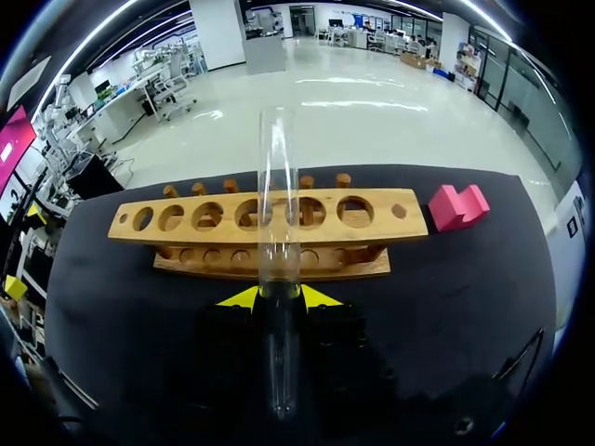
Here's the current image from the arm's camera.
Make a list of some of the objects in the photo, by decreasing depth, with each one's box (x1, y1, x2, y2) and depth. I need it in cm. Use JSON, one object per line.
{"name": "office chair", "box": [153, 52, 197, 121], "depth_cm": 203.4}
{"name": "wooden test tube rack", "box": [109, 174, 428, 281], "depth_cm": 10.1}

